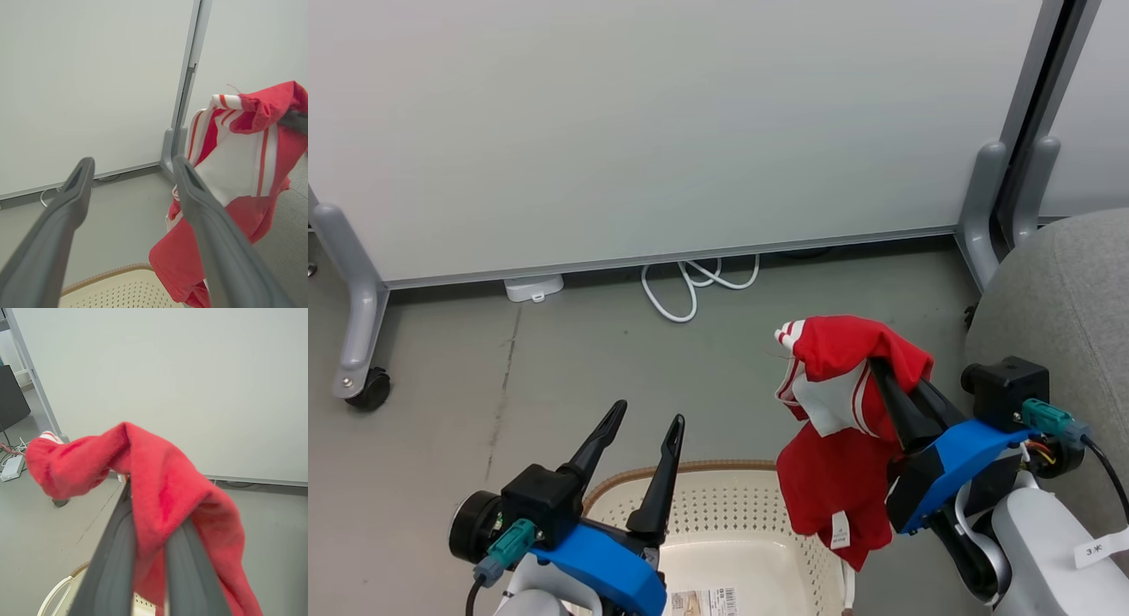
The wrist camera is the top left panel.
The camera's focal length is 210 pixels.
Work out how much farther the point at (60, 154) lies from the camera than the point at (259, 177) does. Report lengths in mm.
501
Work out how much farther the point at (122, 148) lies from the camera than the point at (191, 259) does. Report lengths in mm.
560
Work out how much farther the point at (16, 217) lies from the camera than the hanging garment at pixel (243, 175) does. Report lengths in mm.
481
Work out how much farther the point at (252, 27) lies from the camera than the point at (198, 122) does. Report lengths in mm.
643
